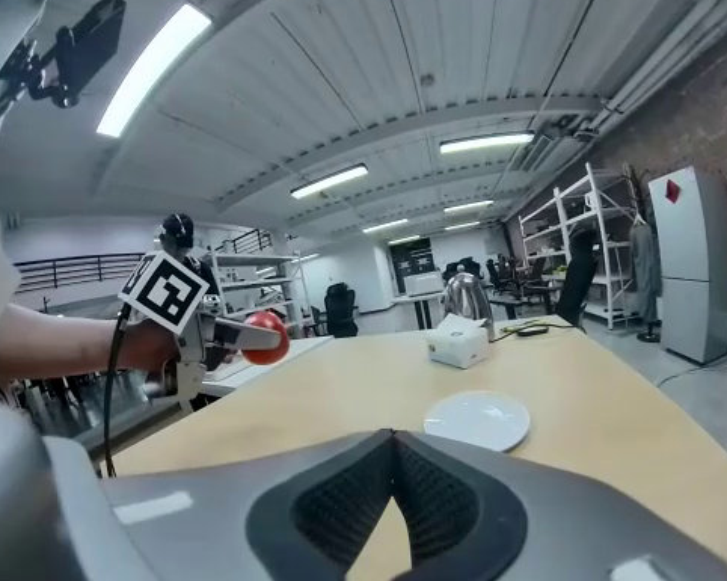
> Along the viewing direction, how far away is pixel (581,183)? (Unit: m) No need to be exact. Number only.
1.96
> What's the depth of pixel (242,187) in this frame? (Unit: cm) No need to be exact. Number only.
329
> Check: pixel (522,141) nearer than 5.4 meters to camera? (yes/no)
yes
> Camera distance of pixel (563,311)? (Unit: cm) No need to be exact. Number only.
102
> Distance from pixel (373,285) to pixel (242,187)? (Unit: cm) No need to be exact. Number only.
341
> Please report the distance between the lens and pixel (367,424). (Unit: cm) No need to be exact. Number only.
34
